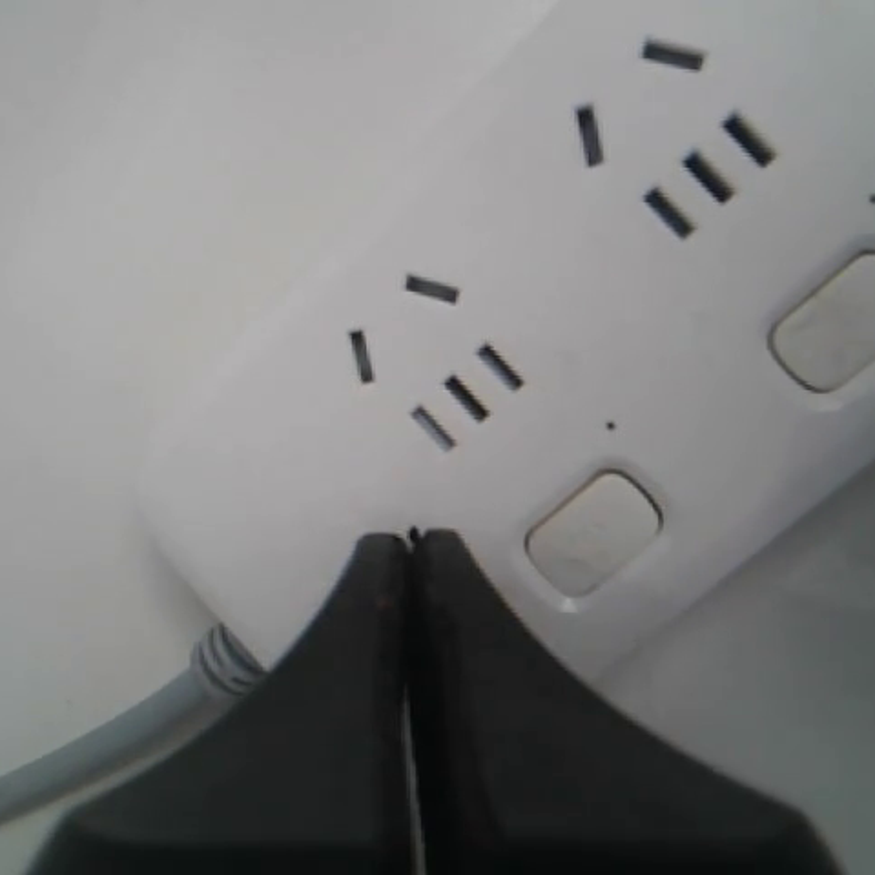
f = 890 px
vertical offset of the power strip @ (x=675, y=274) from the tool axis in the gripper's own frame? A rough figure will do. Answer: Go 2 inches up.
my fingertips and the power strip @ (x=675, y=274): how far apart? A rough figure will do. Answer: About 2 inches from the power strip @ (x=675, y=274).
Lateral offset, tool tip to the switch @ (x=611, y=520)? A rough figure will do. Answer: Around 1 inch right.
